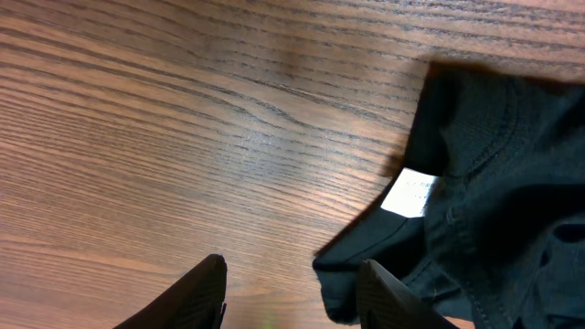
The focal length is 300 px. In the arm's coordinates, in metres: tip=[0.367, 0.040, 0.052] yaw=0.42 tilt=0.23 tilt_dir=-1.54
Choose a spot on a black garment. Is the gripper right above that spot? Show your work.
Black garment: at (473, 273)
Going straight down, the gripper lands at: (303, 159)
Offset right in the image: about 0.092 m
Offset up in the image: about -0.052 m
Image right, in the arm's axes = (cos(yaw), sin(yaw)) = (cos(0.42), sin(0.42)) = (0.913, 0.408)
Image up, in the arm's axes = (-sin(yaw), cos(yaw)) = (-0.408, 0.913)
Move = offset right * image right + offset up * image up = 0.092 * (0.913, 0.408) + (-0.052) * (-0.408, 0.913) = (0.105, -0.010) m
Target = tip + move = (0.367, 0.040) + (0.105, -0.010) = (0.472, 0.030) m
Distance to move = sqrt(0.105^2 + (-0.010)^2) = 0.105 m
Lined up (within 0.02 m)? 0.105 >= 0.02, so no
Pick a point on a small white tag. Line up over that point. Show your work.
Small white tag: at (405, 201)
Going straight down, the gripper lands at: (303, 159)
Offset right in the image: about 0.051 m
Offset up in the image: about -0.017 m
Image right, in the arm's axes = (cos(yaw), sin(yaw)) = (cos(0.42), sin(0.42)) = (0.913, 0.408)
Image up, in the arm's axes = (-sin(yaw), cos(yaw)) = (-0.408, 0.913)
Move = offset right * image right + offset up * image up = 0.051 * (0.913, 0.408) + (-0.017) * (-0.408, 0.913) = (0.053, 0.005) m
Target = tip + move = (0.367, 0.040) + (0.053, 0.005) = (0.420, 0.045) m
Distance to move = sqrt(0.053^2 + 0.005^2) = 0.053 m
Lined up to begin with (within 0.02 m)? 0.053 >= 0.02, so no
